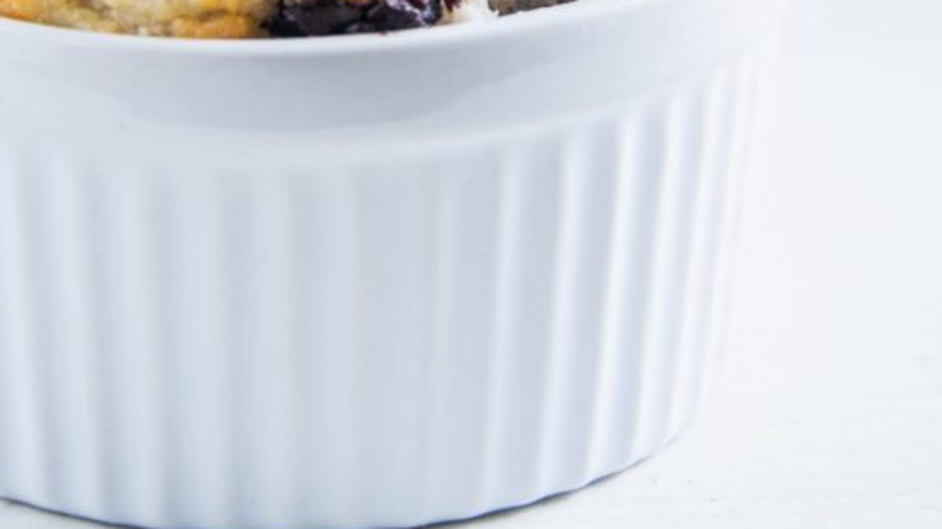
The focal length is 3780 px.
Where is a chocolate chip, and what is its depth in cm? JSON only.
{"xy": [363, 13], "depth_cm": 32.0}
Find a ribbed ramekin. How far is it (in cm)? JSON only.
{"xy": [286, 239], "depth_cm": 32.5}
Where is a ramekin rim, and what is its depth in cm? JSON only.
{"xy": [304, 49], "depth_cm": 31.5}
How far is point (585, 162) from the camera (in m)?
0.329
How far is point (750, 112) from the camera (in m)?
0.343
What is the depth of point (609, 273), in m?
0.335
